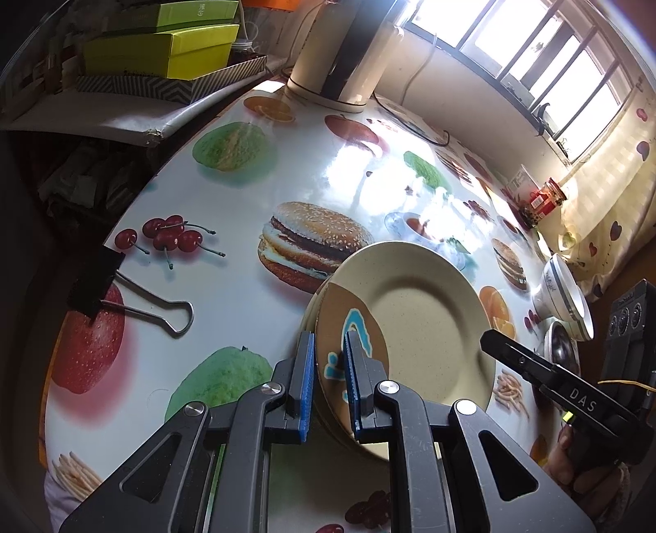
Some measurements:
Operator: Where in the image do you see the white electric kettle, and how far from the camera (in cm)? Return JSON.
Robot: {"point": [345, 62], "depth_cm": 22.6}
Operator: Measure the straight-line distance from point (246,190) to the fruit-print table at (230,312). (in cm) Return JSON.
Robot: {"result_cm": 10.5}
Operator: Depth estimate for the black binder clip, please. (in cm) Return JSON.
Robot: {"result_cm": 12.2}
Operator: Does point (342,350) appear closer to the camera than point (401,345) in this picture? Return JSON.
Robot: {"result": true}
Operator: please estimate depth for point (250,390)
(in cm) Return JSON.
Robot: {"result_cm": 7.5}
